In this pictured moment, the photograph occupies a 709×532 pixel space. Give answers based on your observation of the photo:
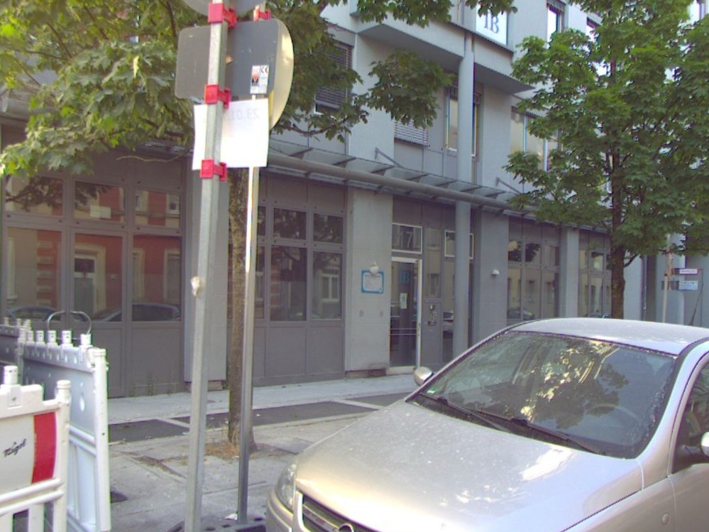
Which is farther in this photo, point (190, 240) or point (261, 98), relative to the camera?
point (190, 240)

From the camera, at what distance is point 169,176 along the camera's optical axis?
34.4 feet

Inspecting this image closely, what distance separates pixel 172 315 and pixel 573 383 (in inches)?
311

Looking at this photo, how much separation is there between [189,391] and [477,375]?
7384mm

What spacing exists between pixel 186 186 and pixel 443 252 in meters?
6.30

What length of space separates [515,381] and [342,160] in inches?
322

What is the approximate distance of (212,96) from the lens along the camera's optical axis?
7.63 feet

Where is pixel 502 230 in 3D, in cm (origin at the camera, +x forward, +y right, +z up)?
(1639, 337, 76)

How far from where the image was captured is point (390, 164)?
11946mm

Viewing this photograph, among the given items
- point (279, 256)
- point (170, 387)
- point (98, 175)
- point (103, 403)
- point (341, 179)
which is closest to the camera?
point (103, 403)

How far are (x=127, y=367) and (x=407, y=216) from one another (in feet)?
21.6

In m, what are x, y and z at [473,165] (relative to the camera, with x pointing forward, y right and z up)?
(15.92, 2.62, 2.14)

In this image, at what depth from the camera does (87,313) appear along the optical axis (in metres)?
9.51

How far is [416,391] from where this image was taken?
12.8 feet

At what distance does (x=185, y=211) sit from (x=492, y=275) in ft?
26.0

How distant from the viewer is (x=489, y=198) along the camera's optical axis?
46.4ft

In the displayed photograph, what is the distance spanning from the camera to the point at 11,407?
853cm

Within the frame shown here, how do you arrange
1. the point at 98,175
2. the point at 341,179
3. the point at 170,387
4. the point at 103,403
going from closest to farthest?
the point at 103,403 < the point at 98,175 < the point at 170,387 < the point at 341,179

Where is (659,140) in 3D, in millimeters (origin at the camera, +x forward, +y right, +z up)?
(12001, 5029, 1969)

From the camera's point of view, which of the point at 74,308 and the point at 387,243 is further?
the point at 387,243

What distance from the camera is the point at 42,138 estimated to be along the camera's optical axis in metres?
5.18

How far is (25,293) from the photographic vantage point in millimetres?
8970
